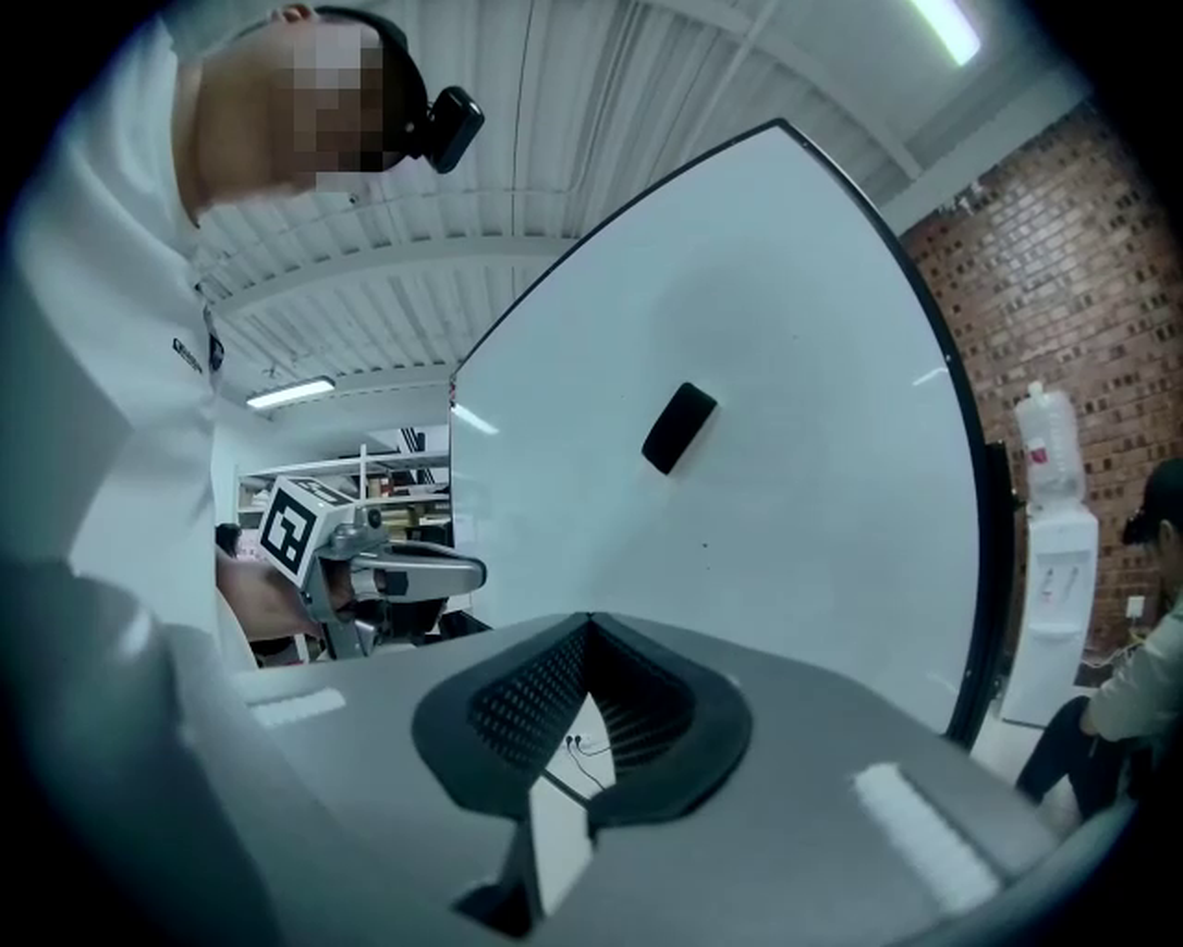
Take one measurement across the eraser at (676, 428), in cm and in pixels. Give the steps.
True size ~ 11.6 cm
Edge pixels: (652, 465), (702, 391)
Size in pixels = sqrt((702 - 652)**2 + (465 - 391)**2) = 89 px
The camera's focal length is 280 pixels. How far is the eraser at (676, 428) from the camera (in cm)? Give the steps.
Distance from the camera = focal length * true size / size in pixels = 280 * 11.6 / 89 = 36.5 cm
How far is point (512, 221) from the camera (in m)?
1.497
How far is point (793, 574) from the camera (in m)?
0.253
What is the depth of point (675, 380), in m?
0.362
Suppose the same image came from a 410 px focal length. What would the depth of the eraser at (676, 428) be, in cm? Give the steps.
Distance from the camera = focal length * true size / size in pixels = 410 * 11.6 / 89 = 53.4 cm
